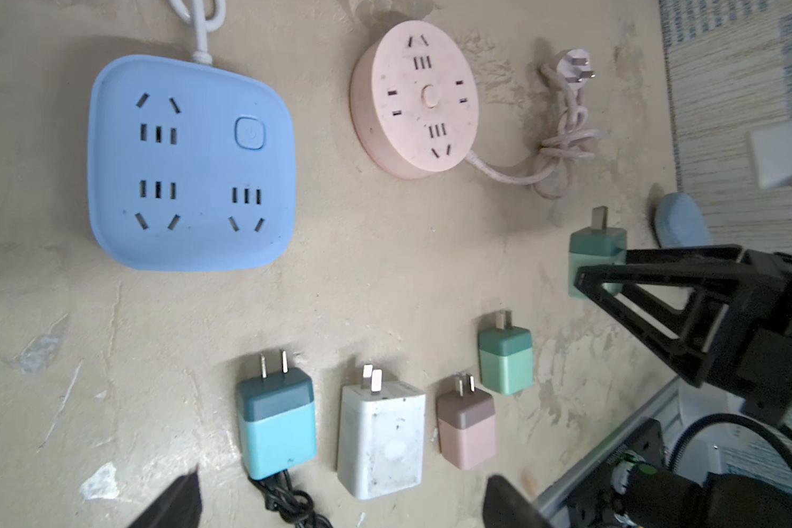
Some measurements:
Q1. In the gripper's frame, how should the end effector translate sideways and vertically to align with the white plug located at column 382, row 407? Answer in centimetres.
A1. The in-plane displacement from the gripper axis to the white plug located at column 382, row 407 amounts to 2.4 centimetres to the right and 10.4 centimetres down.

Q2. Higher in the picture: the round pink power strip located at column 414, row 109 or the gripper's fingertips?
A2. In the picture, the round pink power strip located at column 414, row 109 appears higher than the gripper's fingertips.

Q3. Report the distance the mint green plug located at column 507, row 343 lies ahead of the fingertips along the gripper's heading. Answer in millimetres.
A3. About 170 millimetres along the axis.

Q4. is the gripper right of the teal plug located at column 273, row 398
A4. Yes.

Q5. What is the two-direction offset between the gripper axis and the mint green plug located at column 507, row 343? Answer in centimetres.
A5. Move 13.5 centimetres to the right and 11.6 centimetres down.

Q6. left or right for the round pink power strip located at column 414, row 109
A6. Right, I think.

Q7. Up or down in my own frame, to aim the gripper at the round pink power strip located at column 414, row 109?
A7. Go up.

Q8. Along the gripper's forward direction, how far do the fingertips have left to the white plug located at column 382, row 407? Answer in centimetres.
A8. Approx. 9.9 centimetres.

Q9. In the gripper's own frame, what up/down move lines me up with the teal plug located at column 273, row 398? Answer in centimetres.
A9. The up/down move of the end effector in its own frame that lines it up with the teal plug located at column 273, row 398 is 7.6 centimetres down.

